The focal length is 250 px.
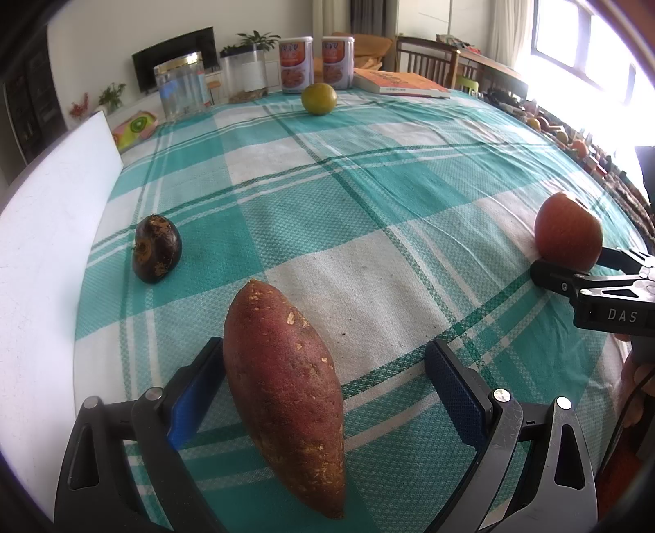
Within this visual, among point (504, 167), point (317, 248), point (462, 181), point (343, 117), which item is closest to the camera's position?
point (317, 248)

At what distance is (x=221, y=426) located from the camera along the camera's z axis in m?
0.091

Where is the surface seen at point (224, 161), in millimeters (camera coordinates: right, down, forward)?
(-101, -111, 224)

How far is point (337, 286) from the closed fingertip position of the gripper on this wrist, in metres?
0.028

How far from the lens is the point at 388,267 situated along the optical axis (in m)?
0.141

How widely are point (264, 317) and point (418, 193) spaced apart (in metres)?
0.163

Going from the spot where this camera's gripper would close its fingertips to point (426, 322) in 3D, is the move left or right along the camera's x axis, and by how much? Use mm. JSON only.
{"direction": "right", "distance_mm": 52}

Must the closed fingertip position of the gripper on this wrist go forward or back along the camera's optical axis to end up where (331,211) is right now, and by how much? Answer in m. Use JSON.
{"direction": "forward", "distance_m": 0.043}

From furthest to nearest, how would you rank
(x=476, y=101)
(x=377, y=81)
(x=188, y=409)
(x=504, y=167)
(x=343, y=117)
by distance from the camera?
1. (x=476, y=101)
2. (x=377, y=81)
3. (x=343, y=117)
4. (x=504, y=167)
5. (x=188, y=409)

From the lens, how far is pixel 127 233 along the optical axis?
167 mm

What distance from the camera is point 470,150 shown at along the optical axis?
0.254 m

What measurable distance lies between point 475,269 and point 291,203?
13.3 cm

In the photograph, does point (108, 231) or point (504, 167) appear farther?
point (504, 167)

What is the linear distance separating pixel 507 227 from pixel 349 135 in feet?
0.626

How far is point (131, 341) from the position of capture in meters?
0.111

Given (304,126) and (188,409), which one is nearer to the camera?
(188,409)

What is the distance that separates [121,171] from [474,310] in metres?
0.421

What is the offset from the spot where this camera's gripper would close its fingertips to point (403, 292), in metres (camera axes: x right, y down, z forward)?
(0.043, -0.024, 0.001)

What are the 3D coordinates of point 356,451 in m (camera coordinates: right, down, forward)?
(0.013, 0.074, 0.084)

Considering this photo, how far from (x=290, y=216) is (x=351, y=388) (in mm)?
117

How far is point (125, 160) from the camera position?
268 mm

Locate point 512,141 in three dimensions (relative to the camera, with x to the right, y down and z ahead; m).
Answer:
(0.329, -0.227, 0.306)

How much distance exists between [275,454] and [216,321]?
0.256ft

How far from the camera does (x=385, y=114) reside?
1.029 feet

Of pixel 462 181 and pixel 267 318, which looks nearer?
pixel 267 318

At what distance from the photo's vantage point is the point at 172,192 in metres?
0.198

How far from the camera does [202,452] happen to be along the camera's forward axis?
8.2 cm
